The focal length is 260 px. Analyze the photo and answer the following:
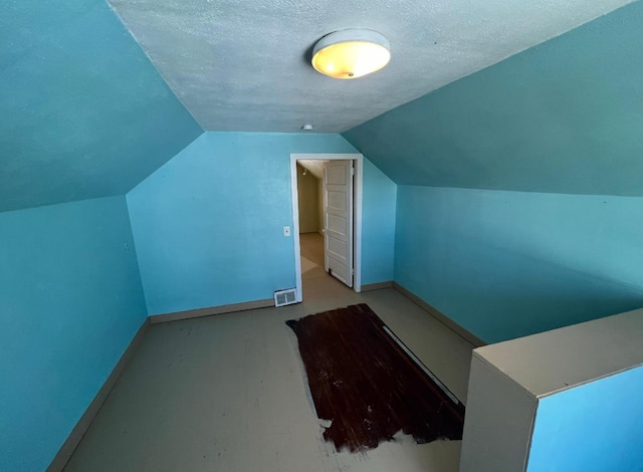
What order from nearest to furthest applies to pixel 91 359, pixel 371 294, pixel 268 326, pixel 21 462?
pixel 21 462, pixel 91 359, pixel 268 326, pixel 371 294

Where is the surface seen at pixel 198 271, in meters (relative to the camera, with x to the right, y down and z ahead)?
(-1.49, 0.43, 3.11)

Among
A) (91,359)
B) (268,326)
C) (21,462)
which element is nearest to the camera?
(21,462)

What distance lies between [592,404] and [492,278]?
1465mm

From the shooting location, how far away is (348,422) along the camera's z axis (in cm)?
179

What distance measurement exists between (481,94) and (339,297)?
284 centimetres

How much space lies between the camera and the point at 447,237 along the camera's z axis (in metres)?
2.80

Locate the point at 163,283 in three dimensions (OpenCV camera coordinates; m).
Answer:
(-1.87, 0.56, 3.02)

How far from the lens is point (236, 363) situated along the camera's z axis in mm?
2408

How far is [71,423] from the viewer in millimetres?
1647

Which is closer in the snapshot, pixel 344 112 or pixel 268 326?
pixel 344 112

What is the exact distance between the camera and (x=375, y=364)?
7.67 feet

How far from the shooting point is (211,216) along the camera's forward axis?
3033 millimetres

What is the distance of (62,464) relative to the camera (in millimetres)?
1529

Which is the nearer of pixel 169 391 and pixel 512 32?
pixel 512 32

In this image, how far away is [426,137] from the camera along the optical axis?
7.11 feet

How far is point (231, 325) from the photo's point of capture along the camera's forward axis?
3012mm

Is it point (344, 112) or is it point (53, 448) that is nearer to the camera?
point (53, 448)

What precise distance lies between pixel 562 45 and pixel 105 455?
3.22 meters

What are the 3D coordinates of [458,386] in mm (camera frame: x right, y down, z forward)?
(1096, 1201, 2049)

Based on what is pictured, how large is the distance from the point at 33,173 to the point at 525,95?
2.51 m

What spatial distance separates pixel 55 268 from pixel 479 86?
2.83 meters

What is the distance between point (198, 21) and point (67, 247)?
1.80 m
